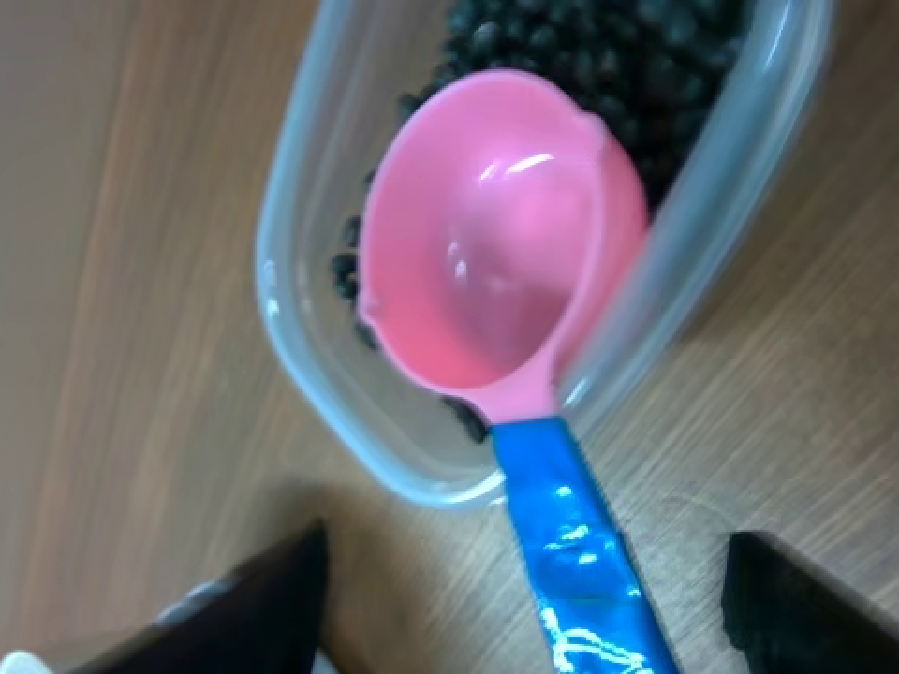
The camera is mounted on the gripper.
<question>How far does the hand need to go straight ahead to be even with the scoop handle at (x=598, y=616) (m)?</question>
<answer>0.007</answer>
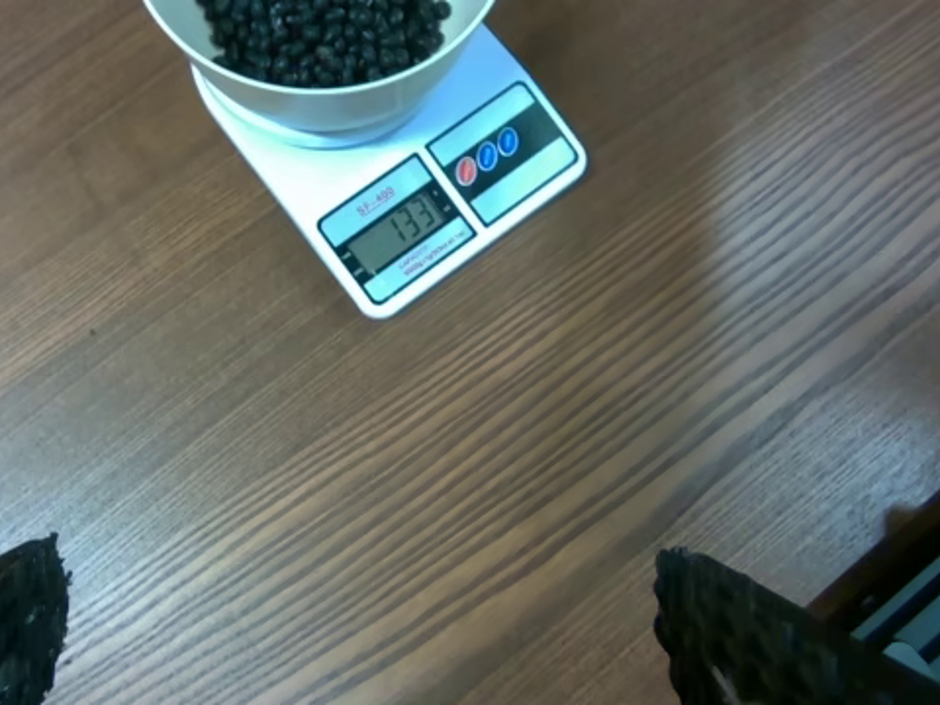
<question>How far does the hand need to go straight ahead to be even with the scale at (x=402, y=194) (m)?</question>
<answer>0.267</answer>
